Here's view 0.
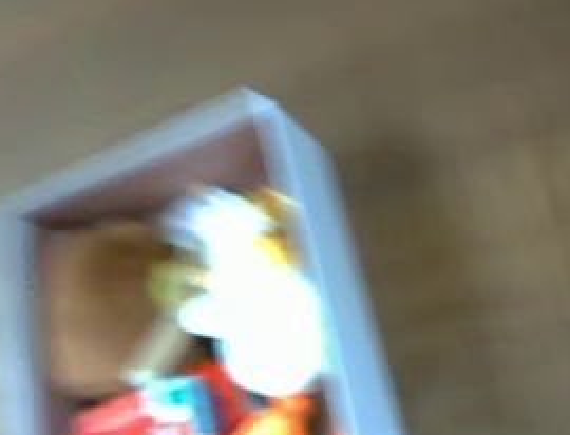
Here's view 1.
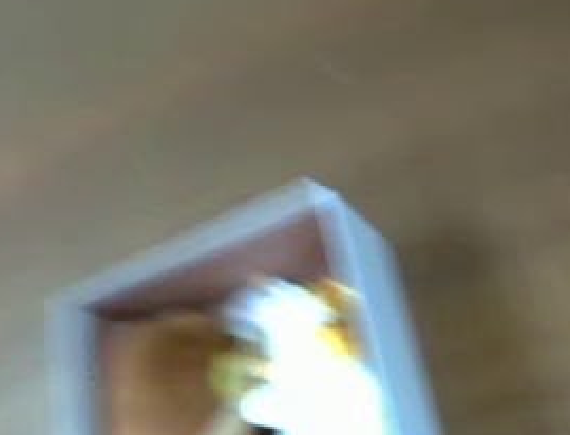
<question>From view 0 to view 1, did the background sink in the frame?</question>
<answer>yes</answer>
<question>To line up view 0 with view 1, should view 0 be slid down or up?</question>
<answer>down</answer>
